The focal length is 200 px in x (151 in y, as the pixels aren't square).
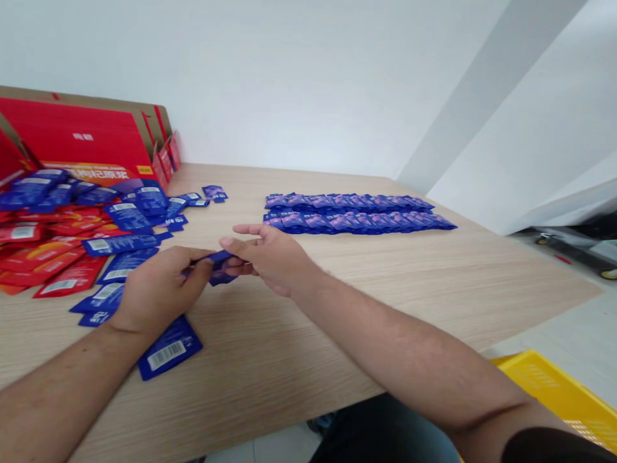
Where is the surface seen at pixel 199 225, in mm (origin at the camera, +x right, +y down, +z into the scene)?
(-277, -20, 493)

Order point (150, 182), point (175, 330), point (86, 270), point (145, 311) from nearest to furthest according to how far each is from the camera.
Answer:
point (145, 311) → point (175, 330) → point (86, 270) → point (150, 182)

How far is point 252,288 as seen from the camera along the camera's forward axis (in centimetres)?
36.0

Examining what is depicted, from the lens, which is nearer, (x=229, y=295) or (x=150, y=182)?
(x=229, y=295)

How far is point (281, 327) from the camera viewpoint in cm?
30.5

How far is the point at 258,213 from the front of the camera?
0.587 meters

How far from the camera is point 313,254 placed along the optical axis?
45.3 cm

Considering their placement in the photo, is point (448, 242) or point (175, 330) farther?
point (448, 242)

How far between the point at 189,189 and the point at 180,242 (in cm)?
33.5

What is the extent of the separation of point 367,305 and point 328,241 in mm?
311

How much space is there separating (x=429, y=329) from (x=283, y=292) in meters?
0.167

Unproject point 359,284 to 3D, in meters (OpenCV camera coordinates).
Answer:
(0.101, 0.141, 0.404)

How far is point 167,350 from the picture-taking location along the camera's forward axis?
0.239m

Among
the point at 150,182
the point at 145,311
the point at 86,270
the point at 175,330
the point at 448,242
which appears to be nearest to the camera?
the point at 145,311

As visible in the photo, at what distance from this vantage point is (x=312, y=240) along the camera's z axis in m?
0.517

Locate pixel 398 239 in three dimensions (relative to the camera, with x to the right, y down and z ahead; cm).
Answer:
(25.2, 2.9, 57.8)

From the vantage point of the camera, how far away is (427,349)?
203mm

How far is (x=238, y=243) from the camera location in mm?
239

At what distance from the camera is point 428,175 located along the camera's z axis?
1.123 m

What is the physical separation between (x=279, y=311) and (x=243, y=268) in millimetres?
129

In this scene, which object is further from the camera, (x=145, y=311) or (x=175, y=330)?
(x=175, y=330)

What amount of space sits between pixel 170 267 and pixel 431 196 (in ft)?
4.196

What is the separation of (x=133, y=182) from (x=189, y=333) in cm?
53.7
